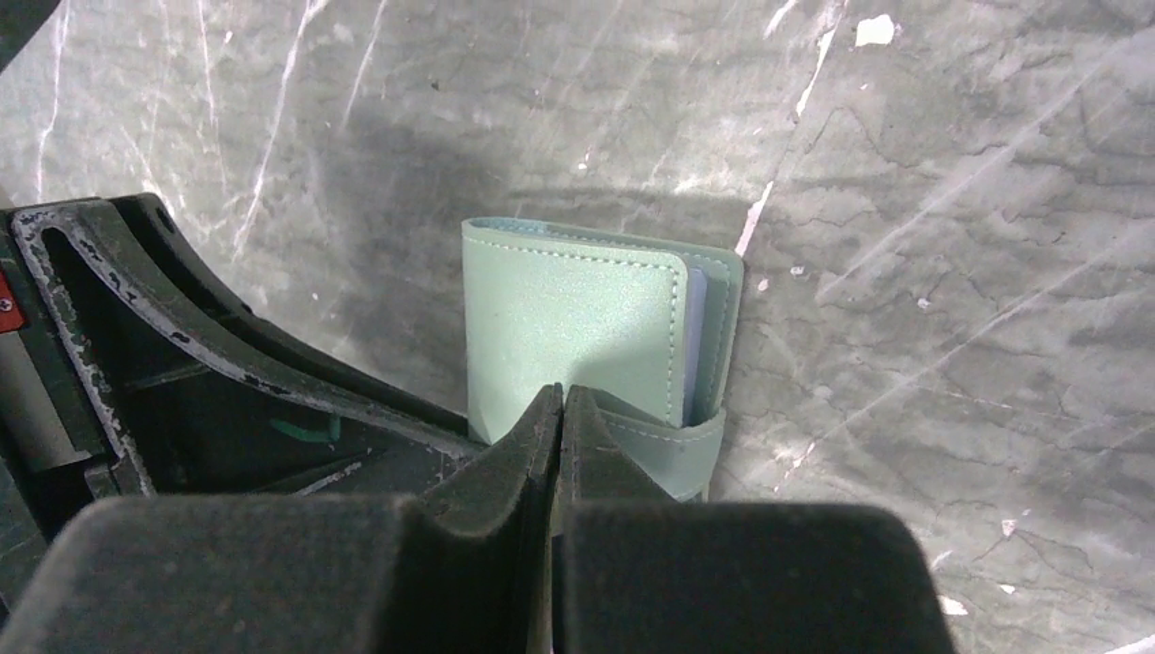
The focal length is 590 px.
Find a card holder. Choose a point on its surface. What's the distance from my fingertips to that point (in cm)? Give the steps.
Where the fingertips would meet: pixel (565, 398), depth ≈ 14.9 cm
Card holder: pixel (574, 314), depth ≈ 14.7 cm
Ahead = object depth - fingertip depth = 14.7 - 14.9 = -0.2 cm
Right of the fingertips ≈ 0.2 cm
Down from the fingertips ≈ -2.1 cm
Distance = √(ahead² + right² + down²) = √((-0.2)² + 0.2² + (-2.1)²) = 2.1 cm
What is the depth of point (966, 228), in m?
0.13
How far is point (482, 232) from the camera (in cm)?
15.5
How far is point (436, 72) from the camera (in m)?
0.18
